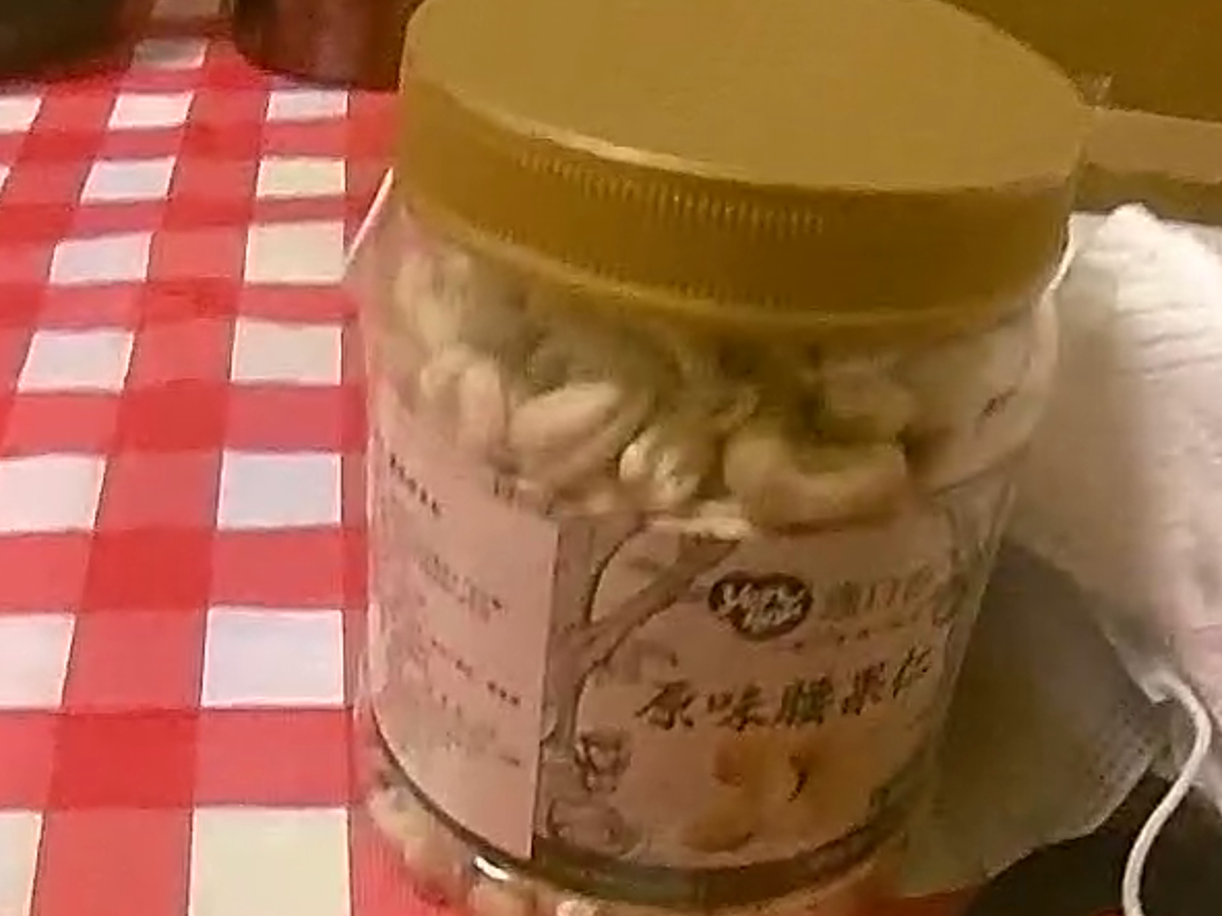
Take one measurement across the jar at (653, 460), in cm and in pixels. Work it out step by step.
Real size ~ 8.7 cm
Endpoints: (368, 394), (996, 541)
Size in pixels = sqrt((996 - 368)**2 + (541 - 394)**2) = 645 px
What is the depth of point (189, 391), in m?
0.345
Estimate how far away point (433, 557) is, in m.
0.206
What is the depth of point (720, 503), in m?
0.187
